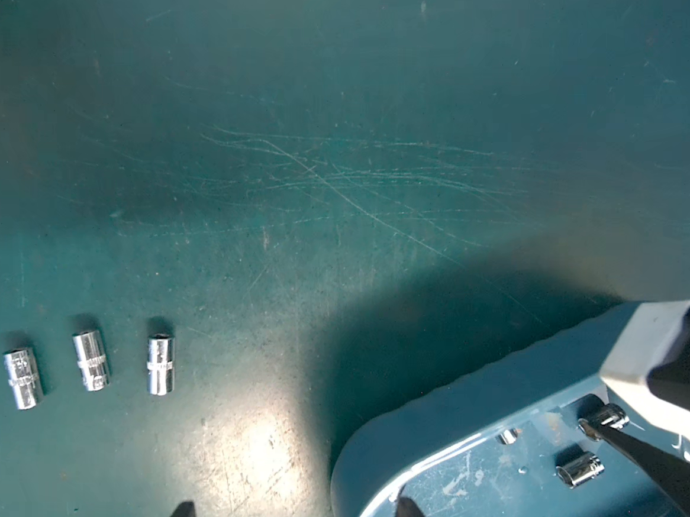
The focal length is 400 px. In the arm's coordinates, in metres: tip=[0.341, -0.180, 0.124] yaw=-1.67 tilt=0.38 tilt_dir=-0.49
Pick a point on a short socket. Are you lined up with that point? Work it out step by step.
Short socket: at (158, 362)
Going straight down, the gripper lands at: (266, 343)
Error right in the picture ~ -0.051 m
Error up in the picture ~ -0.004 m
Picture right, in the arm's axes = (cos(yaw), sin(yaw)) = (cos(-1.67), sin(-1.67)) = (-0.099, -0.995)
Picture up, in the arm's axes = (-sin(yaw), cos(yaw)) = (0.995, -0.099)
Move = error right * picture right + error up * picture up = -0.051 * (-0.099, -0.995) + (-0.004) * (0.995, -0.099) = (0.001, 0.051) m
Target = tip + move = (0.341, -0.180) + (0.001, 0.051) = (0.342, -0.129) m
Distance to move = sqrt(0.001**2 + 0.051**2) = 0.051 m
Lined up (within 0.02 m)? 0.051 >= 0.02, so no
